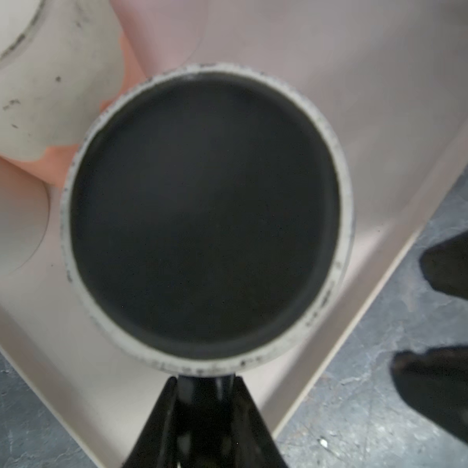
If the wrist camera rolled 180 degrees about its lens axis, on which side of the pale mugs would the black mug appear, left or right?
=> Left.
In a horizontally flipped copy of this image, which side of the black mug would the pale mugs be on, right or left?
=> Right.
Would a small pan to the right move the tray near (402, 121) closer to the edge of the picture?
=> No.
